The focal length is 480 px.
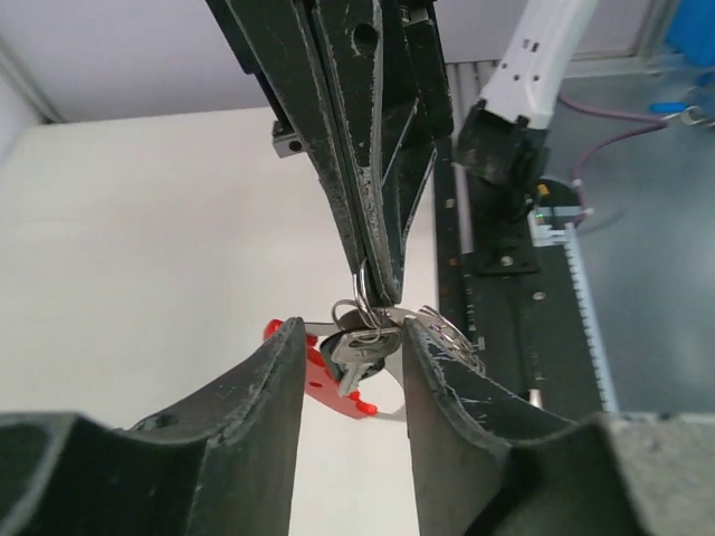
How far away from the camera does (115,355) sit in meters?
0.559

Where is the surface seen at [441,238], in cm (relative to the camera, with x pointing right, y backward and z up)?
(10.4, -59.6, 3.7)

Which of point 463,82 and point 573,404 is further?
point 463,82

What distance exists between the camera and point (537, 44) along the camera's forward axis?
435mm

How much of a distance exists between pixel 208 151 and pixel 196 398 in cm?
71.9

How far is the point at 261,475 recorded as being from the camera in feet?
0.269

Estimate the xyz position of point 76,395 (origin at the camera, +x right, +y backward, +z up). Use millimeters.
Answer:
(-316, -535, -144)

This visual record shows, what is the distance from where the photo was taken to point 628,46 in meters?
0.731

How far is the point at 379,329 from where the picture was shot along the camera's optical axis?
155mm

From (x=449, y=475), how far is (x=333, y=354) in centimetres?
8.8

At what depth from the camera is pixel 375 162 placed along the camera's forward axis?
14.8 centimetres

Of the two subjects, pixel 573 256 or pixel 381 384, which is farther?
pixel 573 256

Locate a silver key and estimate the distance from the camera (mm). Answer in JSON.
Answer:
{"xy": [361, 355], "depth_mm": 160}

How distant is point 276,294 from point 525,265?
0.291 meters

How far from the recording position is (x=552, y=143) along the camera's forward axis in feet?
2.146

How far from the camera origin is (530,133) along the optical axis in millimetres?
459

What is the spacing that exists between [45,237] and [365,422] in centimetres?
54.1

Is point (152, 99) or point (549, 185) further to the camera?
point (152, 99)
